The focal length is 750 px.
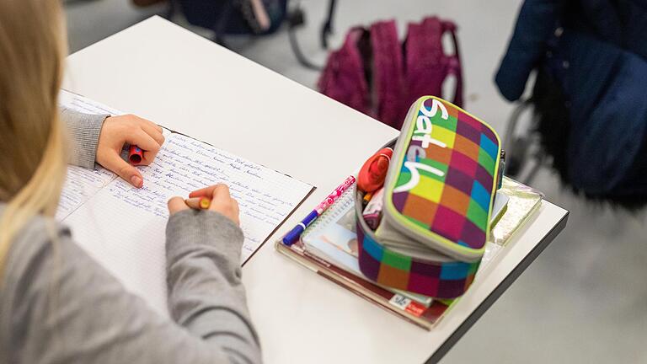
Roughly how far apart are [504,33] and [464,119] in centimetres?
170

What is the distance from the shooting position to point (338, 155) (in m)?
1.09

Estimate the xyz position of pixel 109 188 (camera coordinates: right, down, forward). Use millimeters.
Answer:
(-287, 8, 1010)

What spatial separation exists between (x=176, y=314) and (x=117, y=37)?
653 millimetres

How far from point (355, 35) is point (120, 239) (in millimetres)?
913

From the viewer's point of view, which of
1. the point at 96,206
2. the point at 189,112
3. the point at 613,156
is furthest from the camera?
the point at 613,156

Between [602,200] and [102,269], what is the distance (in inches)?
46.8

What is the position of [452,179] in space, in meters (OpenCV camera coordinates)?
(0.15, 0.00, 0.87)

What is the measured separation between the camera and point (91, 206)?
38.6 inches

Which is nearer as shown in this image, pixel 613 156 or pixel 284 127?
pixel 284 127

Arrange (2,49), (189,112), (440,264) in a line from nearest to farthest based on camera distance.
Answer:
(2,49) → (440,264) → (189,112)

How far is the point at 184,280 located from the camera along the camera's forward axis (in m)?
0.83

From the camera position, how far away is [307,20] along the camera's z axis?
2.56m

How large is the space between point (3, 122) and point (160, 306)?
279 millimetres

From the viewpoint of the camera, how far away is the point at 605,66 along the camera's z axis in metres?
1.49

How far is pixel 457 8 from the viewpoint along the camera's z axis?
2.67 meters

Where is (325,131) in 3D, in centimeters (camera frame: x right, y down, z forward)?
(0, -8, 113)

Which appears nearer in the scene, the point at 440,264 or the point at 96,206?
the point at 440,264

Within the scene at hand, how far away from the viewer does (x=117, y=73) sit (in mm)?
1220

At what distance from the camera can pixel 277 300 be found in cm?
88

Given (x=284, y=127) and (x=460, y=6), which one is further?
(x=460, y=6)

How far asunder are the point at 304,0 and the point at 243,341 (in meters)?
2.03

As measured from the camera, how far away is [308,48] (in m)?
2.45
